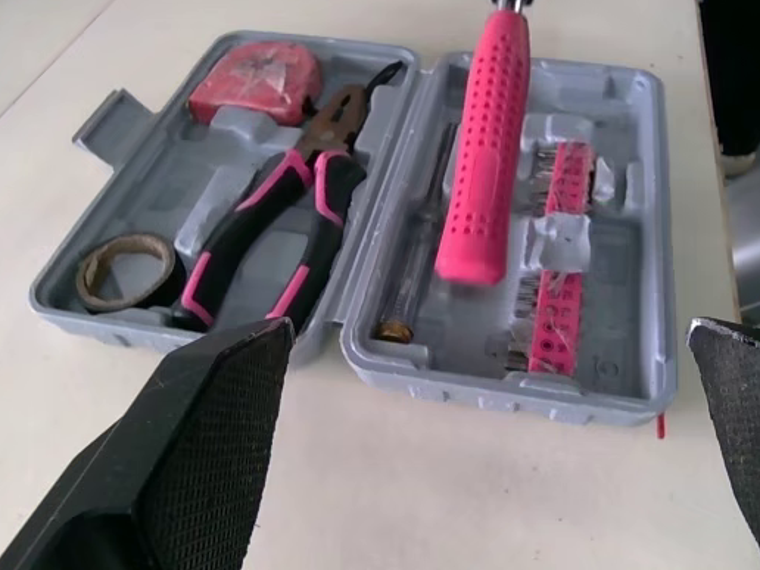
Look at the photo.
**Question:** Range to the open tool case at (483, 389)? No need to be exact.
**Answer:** 0.20 m

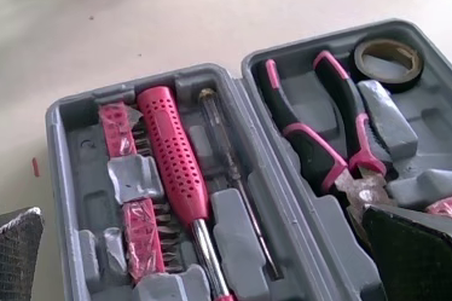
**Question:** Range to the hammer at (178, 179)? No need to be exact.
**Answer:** 0.26 m

